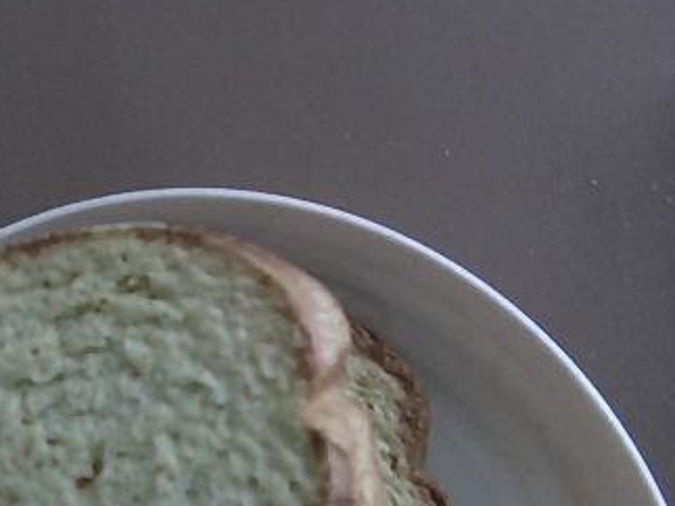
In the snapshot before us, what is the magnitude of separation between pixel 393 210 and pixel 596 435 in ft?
0.219

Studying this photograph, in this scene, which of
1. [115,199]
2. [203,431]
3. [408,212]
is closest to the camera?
[203,431]

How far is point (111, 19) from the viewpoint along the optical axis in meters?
0.238

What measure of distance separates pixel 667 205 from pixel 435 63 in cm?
6.1

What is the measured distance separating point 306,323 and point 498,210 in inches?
3.17

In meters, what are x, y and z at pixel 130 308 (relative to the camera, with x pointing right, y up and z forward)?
(-0.036, -0.010, 0.168)

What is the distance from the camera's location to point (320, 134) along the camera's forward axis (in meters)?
0.230

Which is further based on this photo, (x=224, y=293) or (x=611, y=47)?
(x=611, y=47)

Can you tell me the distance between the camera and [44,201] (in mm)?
230

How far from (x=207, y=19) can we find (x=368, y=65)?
41 millimetres

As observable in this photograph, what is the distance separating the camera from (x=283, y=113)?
0.231 metres

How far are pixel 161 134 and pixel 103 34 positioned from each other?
0.099 feet

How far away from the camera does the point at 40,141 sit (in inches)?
9.18

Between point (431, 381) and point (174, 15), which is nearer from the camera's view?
point (431, 381)

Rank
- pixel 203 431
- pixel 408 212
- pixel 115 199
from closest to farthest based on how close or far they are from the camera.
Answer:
pixel 203 431
pixel 115 199
pixel 408 212

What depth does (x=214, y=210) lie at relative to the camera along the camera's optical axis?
202 mm

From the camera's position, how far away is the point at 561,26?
0.762 ft

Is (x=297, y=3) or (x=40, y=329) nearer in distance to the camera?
(x=40, y=329)

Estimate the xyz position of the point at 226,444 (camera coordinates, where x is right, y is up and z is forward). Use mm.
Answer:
(-18, -31, 154)

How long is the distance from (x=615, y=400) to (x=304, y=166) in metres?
0.087

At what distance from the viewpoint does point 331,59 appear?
0.766 ft

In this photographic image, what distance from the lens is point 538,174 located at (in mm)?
226

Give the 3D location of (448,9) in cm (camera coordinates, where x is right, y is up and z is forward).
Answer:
(2.5, 5.7, 23.4)
